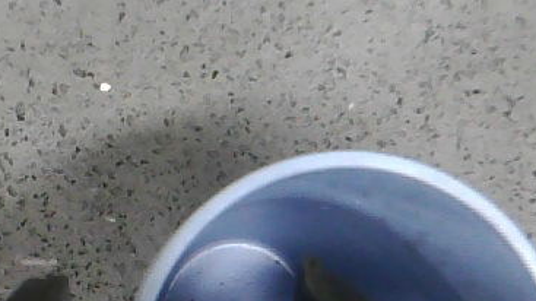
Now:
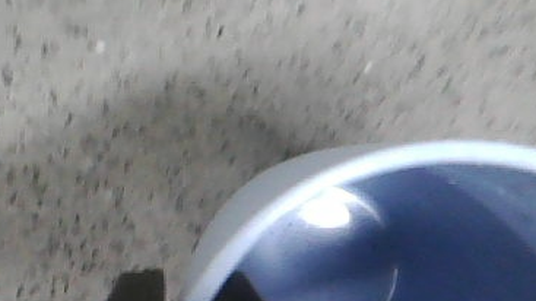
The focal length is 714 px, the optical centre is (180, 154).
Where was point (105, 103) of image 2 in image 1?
[109, 137]
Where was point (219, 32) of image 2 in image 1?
[214, 75]
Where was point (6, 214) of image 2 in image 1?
[17, 237]
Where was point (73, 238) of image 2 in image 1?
[80, 260]
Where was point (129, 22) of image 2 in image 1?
[131, 66]
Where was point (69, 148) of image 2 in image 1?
[76, 177]
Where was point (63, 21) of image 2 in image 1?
[72, 65]
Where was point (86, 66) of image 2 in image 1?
[92, 105]
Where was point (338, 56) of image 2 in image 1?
[322, 96]
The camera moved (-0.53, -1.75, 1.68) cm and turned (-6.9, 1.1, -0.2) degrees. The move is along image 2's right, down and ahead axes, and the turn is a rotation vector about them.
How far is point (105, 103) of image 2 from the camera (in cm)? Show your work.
In image 1: (109, 137)
Lens distortion: small
Without the rotation = (109, 137) rotated by (6.9, -1.1, 0.2) degrees = (95, 50)
Parallax in y = 50 - 103 = -53 px
Pixels from centre = 50 - 154 = -104 px
Depth = (focal length * move down - pixels from centre * move ahead) / parallax = (714 * (-1.75) - (-104) * 1.68) / (-53) = (-1249.5 - (-174.72)) / (-53) = -1074.78 / (-53) = 20.3 cm
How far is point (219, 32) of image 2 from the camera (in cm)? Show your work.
In image 1: (214, 75)
Lens distortion: small
Without the rotation = (214, 75) rotated by (6.9, -1.1, 0.2) degrees = (201, -13)
Parallax in y = -13 - 32 = -45 px
Pixels from centre = -13 - 154 = -167 px
Depth = (focal length * move down - pixels from centre * move ahead) / parallax = (714 * (-1.75) - (-167) * 1.68) / (-45) = (-1249.5 - (-280.56)) / (-45) = -968.94 / (-45) = 21.5 cm
